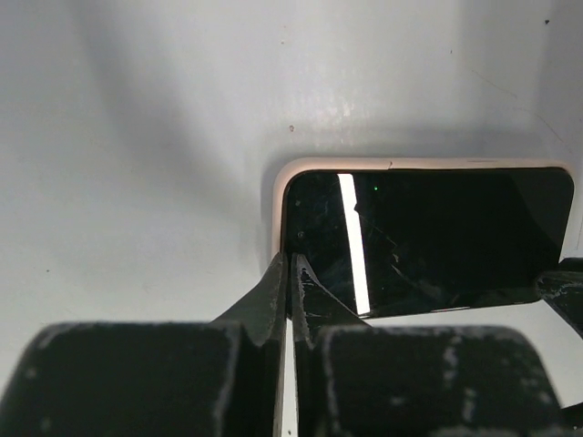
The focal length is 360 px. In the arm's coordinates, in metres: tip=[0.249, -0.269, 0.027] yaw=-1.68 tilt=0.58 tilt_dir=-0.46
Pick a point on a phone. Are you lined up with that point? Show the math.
Phone: pixel (428, 237)
Going straight down, the gripper lands at: (286, 253)
Offset right in the picture ≈ 0.067 m
Offset up in the picture ≈ 0.001 m
Picture right, in the arm's axes = (cos(yaw), sin(yaw)) = (cos(-1.68), sin(-1.68)) = (-0.109, -0.994)
Picture up, in the arm's axes = (-sin(yaw), cos(yaw)) = (0.994, -0.109)
Move = offset right · picture right + offset up · picture up = 0.067 · (-0.109, -0.994) + 0.001 · (0.994, -0.109) = (-0.006, -0.067) m
New position = tip + move = (0.249, -0.269) + (-0.006, -0.067) = (0.243, -0.336) m
Length of the move = √((-0.006)² + (-0.067)²) = 0.067 m
Lined up (within 0.02 m)? 0.067 ≥ 0.02, so no
